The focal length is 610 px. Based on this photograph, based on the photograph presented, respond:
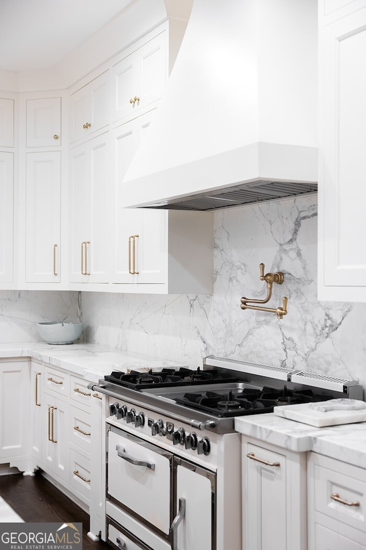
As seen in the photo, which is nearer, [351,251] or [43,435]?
[351,251]

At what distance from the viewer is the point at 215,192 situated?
2525 millimetres

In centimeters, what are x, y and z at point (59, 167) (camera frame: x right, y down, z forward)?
(-91, -79, 449)

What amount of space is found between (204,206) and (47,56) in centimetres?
199

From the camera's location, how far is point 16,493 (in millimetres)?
3879

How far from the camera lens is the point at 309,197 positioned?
103 inches

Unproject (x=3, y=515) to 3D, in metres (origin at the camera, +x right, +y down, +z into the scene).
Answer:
(-1.02, 1.36, 3.44)

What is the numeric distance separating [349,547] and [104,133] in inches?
113

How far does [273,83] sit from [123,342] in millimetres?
2477

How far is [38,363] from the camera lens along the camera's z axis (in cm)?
419

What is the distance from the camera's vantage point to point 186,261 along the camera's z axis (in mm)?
3180

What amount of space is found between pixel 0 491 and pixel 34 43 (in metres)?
2.92

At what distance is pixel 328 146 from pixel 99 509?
7.17 ft

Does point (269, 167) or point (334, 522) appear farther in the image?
point (269, 167)

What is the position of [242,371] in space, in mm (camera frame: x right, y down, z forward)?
(282, 459, 2891)

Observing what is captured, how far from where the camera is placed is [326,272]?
205 cm

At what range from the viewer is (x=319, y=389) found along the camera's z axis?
95.5 inches

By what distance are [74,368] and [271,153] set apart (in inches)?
77.0

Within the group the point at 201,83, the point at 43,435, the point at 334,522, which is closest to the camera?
the point at 334,522

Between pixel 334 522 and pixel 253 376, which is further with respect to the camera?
pixel 253 376

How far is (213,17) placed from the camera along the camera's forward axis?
2617mm

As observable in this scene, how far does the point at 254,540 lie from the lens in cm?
206

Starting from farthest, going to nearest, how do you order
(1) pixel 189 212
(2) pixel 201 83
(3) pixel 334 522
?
(1) pixel 189 212 > (2) pixel 201 83 > (3) pixel 334 522
